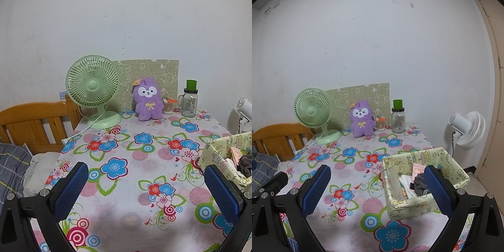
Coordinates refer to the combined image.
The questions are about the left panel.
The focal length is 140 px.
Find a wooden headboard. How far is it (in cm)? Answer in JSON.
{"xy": [30, 121], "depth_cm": 67.2}
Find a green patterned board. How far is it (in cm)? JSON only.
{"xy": [166, 73], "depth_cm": 72.3}
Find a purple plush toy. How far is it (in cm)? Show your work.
Position in the image: (148, 101)
Opposite edges: (135, 101), (161, 97)
Size in pixels = sqrt((161 - 135)^2 + (101 - 97)^2) = 26 px
Physical size: about 13.1 cm
Distance from the camera = focal length * physical size / size in pixels = 140 * 13.1 / 26 = 70.5 cm
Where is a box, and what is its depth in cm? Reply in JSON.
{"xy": [214, 153], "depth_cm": 29.5}
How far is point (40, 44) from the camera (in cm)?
52.2
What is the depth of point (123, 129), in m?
0.595
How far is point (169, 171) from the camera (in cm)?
37.7
